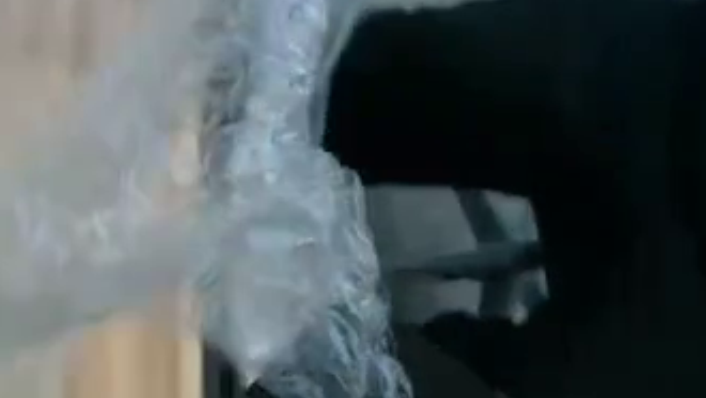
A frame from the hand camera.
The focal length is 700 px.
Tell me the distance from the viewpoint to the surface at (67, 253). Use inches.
9.1
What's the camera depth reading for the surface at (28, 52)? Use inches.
9.4
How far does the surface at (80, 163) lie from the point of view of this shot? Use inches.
9.5
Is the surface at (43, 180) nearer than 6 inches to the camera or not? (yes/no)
No.
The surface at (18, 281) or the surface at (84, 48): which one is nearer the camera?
surface at (18, 281)
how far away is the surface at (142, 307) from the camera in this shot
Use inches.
9.7
